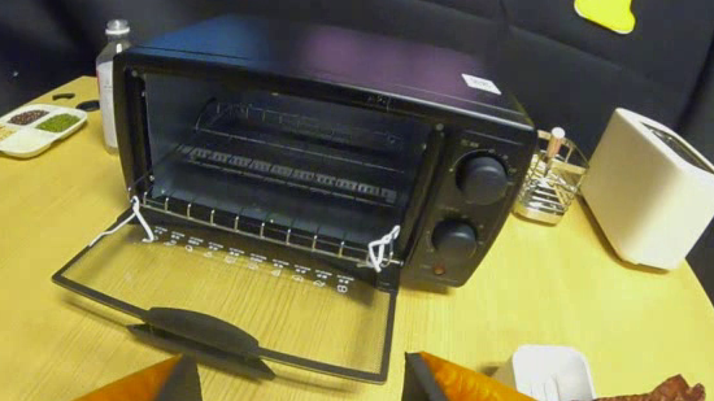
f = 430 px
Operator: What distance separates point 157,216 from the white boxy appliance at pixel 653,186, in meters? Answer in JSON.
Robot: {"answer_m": 0.550}
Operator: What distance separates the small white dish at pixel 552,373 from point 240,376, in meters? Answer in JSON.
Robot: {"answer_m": 0.238}
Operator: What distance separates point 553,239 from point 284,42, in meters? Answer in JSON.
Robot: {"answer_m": 0.399}
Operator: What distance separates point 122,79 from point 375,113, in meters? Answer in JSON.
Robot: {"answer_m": 0.204}
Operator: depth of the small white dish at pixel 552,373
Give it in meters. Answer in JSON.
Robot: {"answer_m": 0.286}
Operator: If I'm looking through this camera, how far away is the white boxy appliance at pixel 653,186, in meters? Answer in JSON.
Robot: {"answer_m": 0.423}
